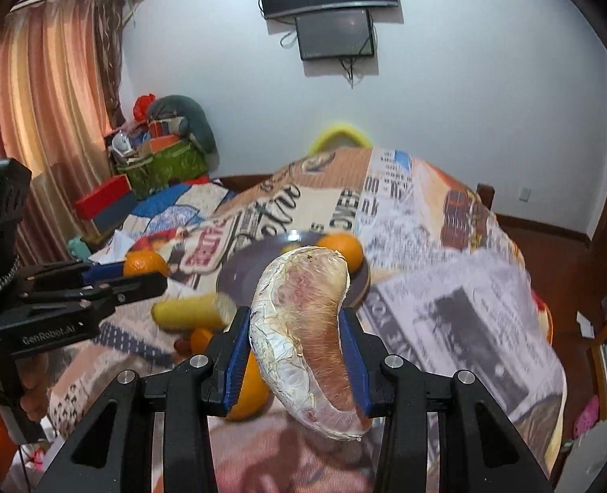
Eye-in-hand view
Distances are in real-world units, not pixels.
(1) From pixel (404, 59), how far is pixel (338, 158)?
Solution: 960 millimeters
(2) Can you tell me whether pixel (409, 369) or pixel (332, 96) is closer to the camera?
Solution: pixel (409, 369)
(3) Estimate, in the real 3D scene, the distance from pixel (111, 169) to pixel (409, 369).
Solution: 2058 millimeters
(4) How far is pixel (127, 71) from pixel (332, 96)?
Solution: 1784 millimeters
(5) Work out how far pixel (114, 315) is from the camera's viewpoint.
Solution: 265 millimeters
(6) When you look at this photo, can you tell me which of the two, pixel (127, 71) or pixel (404, 59), is positioned farther away from the camera that took it?
Solution: pixel (127, 71)
(7) Depth-wise, pixel (338, 158) or pixel (111, 169): which comes first?
Solution: pixel (338, 158)
